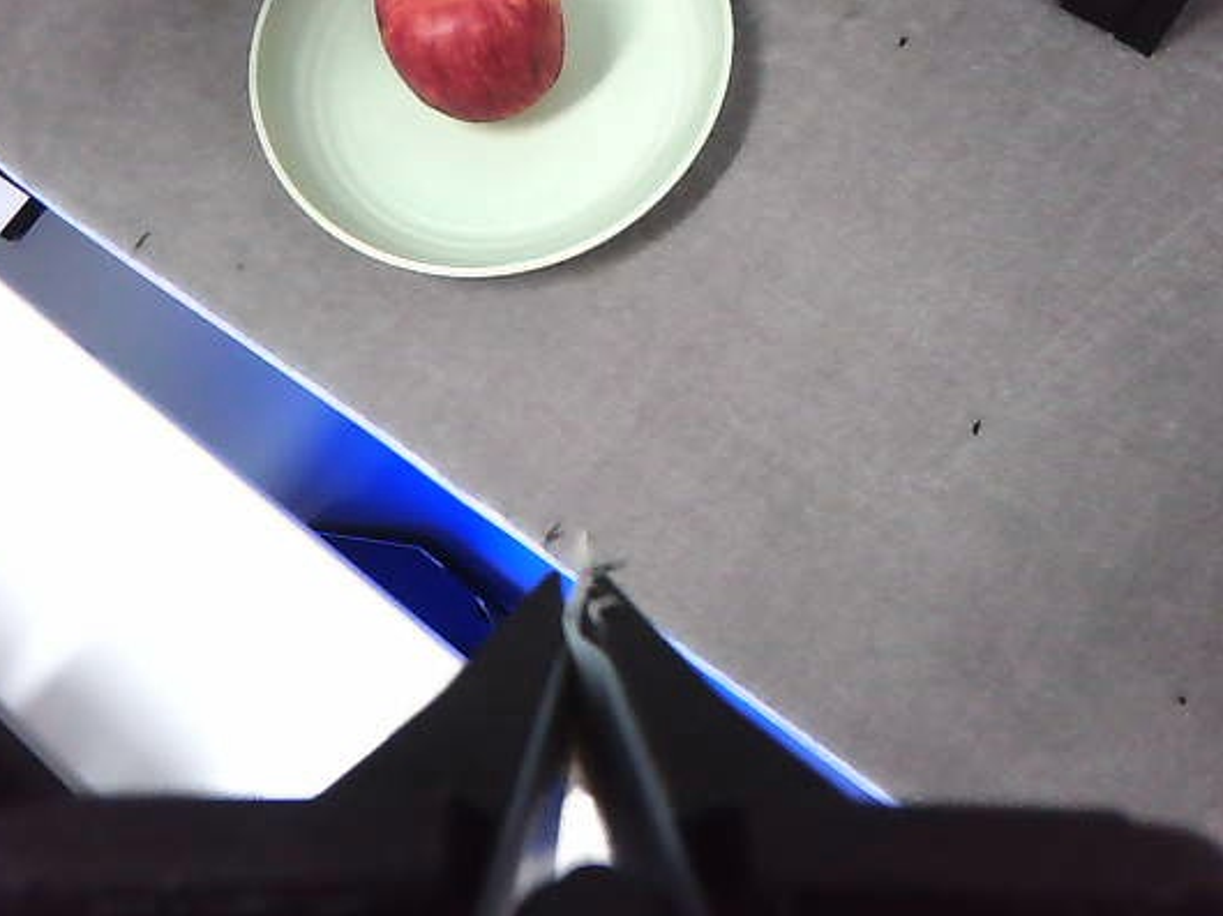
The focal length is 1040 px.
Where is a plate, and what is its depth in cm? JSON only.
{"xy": [608, 104], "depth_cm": 43.4}
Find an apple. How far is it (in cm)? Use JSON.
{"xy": [469, 17], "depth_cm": 37.6}
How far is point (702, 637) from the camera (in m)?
0.379
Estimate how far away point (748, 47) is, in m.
0.440
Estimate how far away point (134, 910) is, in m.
0.052
